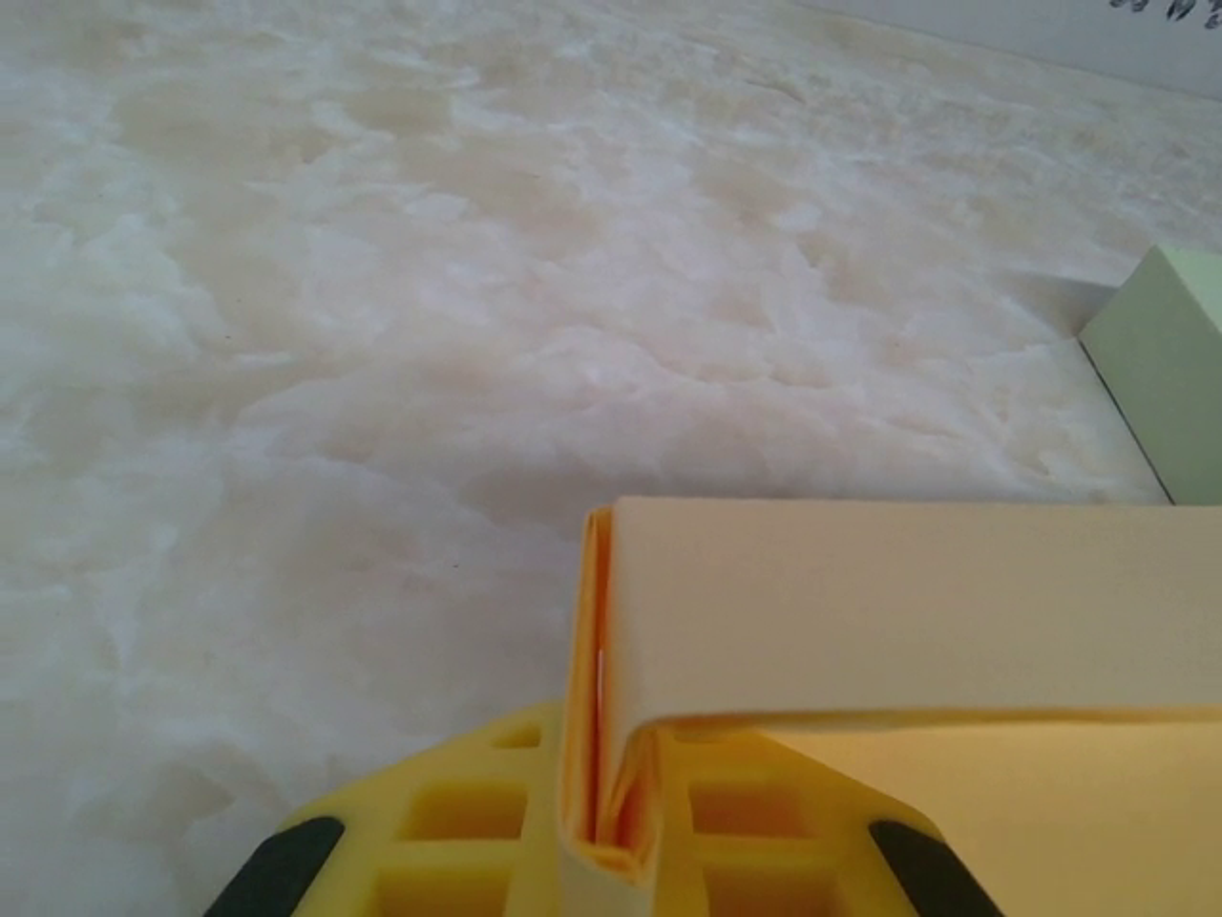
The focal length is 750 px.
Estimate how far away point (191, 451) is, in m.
0.17
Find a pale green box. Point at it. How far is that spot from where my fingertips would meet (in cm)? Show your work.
Where the fingertips would meet: at (604, 739), depth ≈ 9.4 cm
Pale green box: at (1152, 344), depth ≈ 23.5 cm
Forward = object depth − fingertip depth = 23.5 − 9.4 = 14.1 cm
Right of the fingertips ≈ 17.5 cm
Down from the fingertips ≈ -7.2 cm
Distance = √(forward² + right² + down²) = √(14.1² + 17.5² + (-7.2)²) = 23.6 cm
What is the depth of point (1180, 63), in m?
0.44
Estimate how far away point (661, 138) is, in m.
0.30
